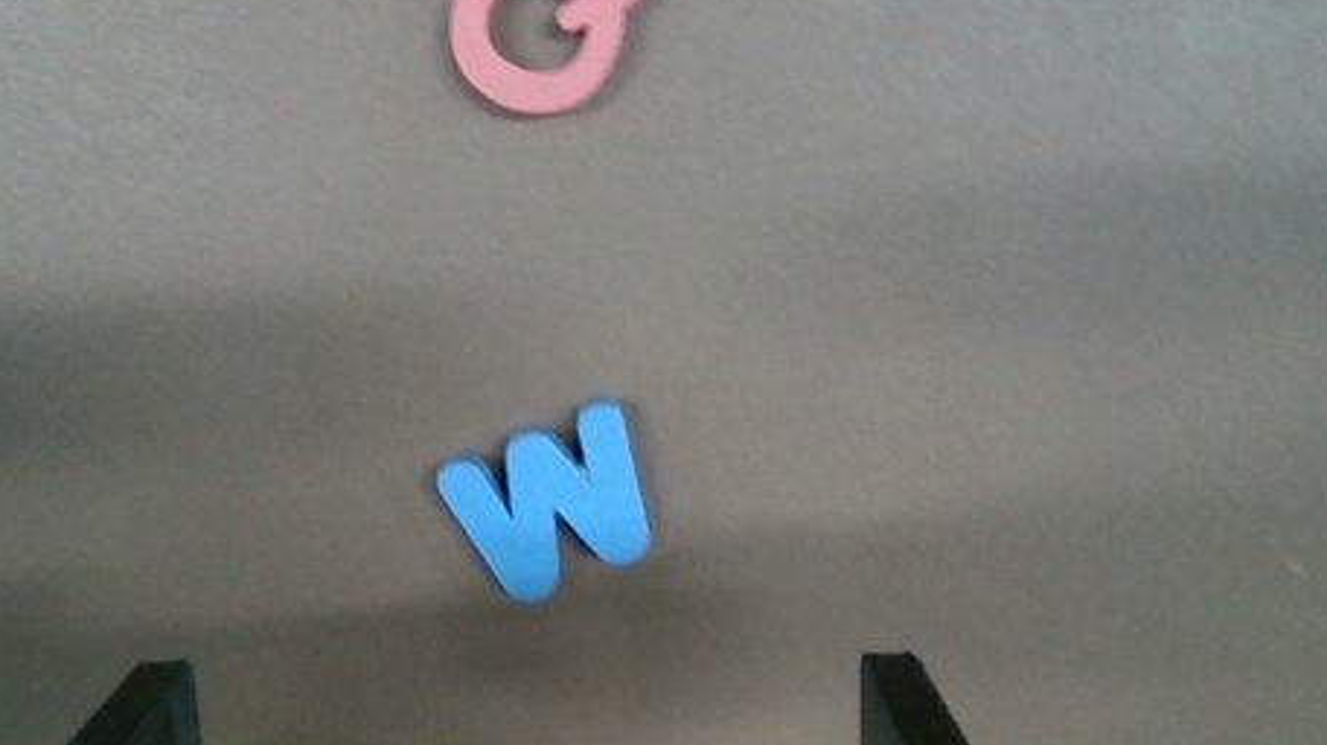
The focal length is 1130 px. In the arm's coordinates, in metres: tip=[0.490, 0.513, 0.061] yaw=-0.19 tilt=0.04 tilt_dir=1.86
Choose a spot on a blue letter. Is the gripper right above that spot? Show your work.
Blue letter: at (595, 499)
Spot straight below the gripper: (552, 546)
Gap right in the image ~ 0.008 m
Gap up in the image ~ 0.010 m
Image right, in the arm's axes = (cos(yaw), sin(yaw)) = (cos(-0.19), sin(-0.19)) = (0.982, -0.189)
Image up, in the arm's axes = (-sin(yaw), cos(yaw)) = (0.189, 0.982)
Move = gap right * image right + gap up * image up = 0.008 * (0.982, -0.189) + 0.010 * (0.189, 0.982) = (0.010, 0.008) m
New position = tip + move = (0.490, 0.513) + (0.010, 0.008) = (0.500, 0.521) m
Distance to move = sqrt(0.010**2 + 0.008**2) = 0.013 m
Lined up (within 0.02 m)? 0.013 < 0.02, so yes
